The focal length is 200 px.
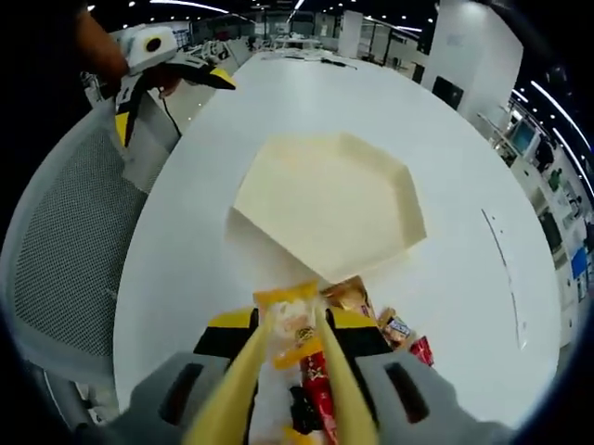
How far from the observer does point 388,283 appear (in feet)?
0.570

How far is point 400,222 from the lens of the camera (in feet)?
0.674

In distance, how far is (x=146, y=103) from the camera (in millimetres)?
227

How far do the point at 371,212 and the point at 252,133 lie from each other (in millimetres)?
230

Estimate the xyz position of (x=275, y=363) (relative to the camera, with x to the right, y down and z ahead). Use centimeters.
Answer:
(-1.5, 11.2, 12.7)

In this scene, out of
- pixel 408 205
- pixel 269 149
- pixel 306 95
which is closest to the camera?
pixel 408 205

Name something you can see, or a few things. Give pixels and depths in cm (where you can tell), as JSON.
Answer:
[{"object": "cream hexagonal tray", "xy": [325, 209], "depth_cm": 21.5}, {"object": "single orange-yellow packet", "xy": [290, 324]}]

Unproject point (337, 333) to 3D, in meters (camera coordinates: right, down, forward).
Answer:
(0.020, 0.050, 0.078)

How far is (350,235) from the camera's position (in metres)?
0.196

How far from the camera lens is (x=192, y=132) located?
1.022ft

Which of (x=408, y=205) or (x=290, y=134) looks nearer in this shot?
(x=408, y=205)

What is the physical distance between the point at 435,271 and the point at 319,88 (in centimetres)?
54.8

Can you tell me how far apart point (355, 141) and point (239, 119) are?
229 millimetres

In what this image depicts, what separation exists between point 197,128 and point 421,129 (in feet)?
1.761

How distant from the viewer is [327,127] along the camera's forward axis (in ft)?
1.073

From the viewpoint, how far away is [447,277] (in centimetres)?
17.6

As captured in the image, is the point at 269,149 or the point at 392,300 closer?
the point at 392,300

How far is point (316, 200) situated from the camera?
221mm
